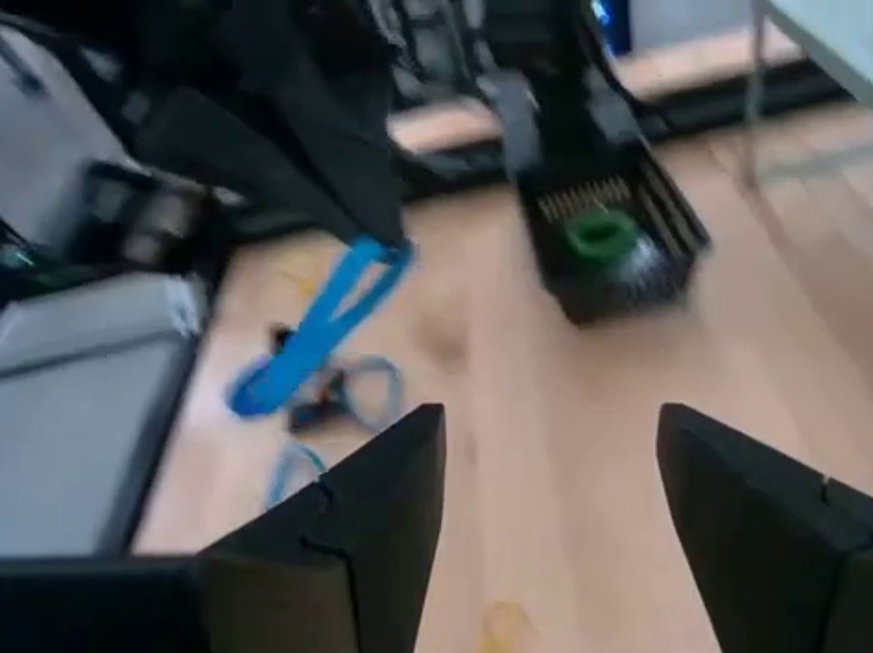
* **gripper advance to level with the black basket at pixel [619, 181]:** 0.43 m
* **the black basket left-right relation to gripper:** Right
